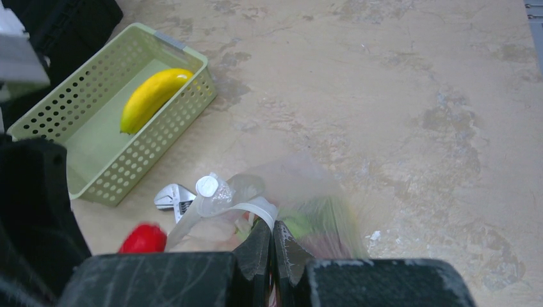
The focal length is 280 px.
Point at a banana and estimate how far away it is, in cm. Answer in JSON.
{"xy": [159, 87], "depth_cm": 47.1}
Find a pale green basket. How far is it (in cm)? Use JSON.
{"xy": [74, 118], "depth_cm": 51.7}
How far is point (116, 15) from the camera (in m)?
0.655
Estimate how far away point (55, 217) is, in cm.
16.8
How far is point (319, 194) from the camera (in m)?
0.413
